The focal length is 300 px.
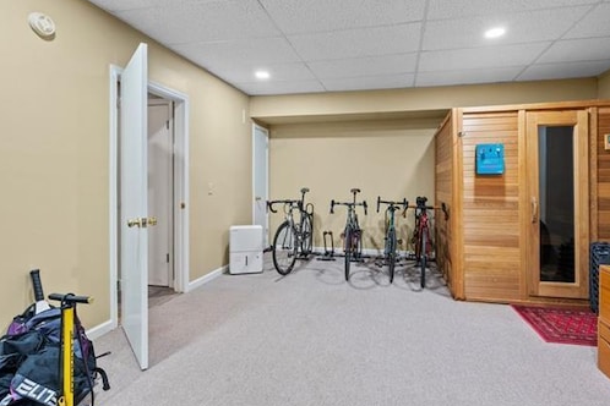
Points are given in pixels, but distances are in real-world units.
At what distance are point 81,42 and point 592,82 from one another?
546 cm

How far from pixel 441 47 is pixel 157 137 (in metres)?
3.21

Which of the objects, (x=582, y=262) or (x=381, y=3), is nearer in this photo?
(x=381, y=3)

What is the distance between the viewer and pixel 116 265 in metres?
2.62

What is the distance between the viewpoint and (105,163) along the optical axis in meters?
2.48

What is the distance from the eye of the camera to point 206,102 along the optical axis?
3.72 meters

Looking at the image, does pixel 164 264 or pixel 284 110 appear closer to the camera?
pixel 164 264

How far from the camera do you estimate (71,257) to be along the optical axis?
2289mm

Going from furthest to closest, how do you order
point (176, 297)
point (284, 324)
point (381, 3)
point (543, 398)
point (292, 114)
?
point (292, 114) → point (176, 297) → point (284, 324) → point (381, 3) → point (543, 398)

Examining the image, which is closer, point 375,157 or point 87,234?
point 87,234

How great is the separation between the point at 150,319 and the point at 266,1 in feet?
9.10

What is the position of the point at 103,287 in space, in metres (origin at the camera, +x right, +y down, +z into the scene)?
(-1.57, 0.66, 2.53)

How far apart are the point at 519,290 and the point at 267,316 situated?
7.96ft

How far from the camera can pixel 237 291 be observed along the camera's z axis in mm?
3464

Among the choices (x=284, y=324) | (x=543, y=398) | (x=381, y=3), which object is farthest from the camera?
(x=284, y=324)

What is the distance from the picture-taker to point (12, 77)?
1.92 m

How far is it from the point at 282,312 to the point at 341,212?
2.58 meters

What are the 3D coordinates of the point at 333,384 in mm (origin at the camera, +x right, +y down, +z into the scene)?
(175, 1055, 1799)

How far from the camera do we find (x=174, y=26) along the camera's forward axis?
2644 mm

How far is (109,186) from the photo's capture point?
2512 mm

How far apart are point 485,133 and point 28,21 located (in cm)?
363

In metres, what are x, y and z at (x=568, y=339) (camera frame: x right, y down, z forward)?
(2.01, 1.03, 2.20)

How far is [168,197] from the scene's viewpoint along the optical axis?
3604 millimetres
